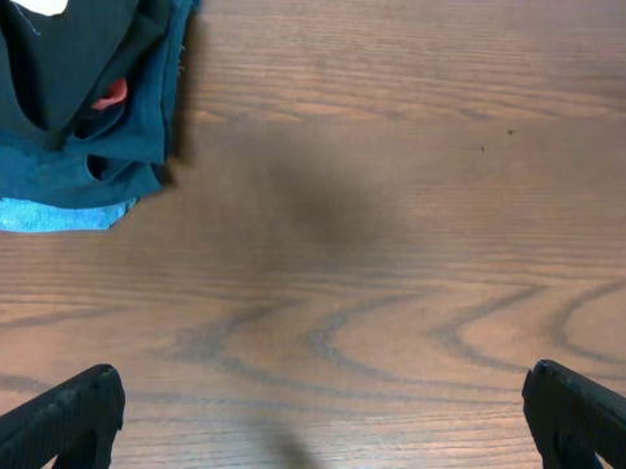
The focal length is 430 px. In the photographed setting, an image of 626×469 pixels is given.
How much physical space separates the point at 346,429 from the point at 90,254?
0.840 ft

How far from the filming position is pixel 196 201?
1.267 feet

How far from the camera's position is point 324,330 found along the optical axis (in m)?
0.350

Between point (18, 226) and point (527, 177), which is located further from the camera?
point (527, 177)

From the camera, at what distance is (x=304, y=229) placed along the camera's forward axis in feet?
1.250

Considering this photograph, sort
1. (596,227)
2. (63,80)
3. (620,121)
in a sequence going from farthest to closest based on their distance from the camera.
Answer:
(620,121) → (596,227) → (63,80)

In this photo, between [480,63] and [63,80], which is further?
[480,63]

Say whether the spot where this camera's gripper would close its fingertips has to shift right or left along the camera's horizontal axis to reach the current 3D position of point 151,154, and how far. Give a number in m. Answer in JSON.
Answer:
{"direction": "left", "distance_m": 0.118}

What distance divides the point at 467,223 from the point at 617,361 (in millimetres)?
171

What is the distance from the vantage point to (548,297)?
1.208ft

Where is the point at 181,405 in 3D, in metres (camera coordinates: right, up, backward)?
(-0.100, -0.131, -0.326)

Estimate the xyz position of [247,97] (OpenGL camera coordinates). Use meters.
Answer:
(-0.066, 0.138, -0.429)

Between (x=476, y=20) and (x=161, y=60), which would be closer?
(x=161, y=60)

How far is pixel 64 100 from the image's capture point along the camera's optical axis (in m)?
0.266

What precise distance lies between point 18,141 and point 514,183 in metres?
0.412

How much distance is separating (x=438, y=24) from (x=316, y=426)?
440 mm

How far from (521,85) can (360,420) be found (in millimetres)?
381

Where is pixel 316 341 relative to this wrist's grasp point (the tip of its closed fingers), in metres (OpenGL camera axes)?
(0.001, -0.054, -0.251)

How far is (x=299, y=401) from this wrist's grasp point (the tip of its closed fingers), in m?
0.254

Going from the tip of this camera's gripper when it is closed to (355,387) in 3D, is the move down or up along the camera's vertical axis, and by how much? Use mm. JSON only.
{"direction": "down", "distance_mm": 88}

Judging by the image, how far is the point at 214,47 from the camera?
0.449 meters

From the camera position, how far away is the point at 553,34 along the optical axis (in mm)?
479

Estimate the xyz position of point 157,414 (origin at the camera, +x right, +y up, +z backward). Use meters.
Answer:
(-0.118, -0.137, -0.323)

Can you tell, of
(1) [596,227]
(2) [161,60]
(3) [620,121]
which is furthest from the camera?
(3) [620,121]

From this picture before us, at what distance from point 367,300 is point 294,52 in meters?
0.274

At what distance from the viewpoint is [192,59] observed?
0.443 meters

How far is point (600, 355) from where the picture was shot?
1.155ft
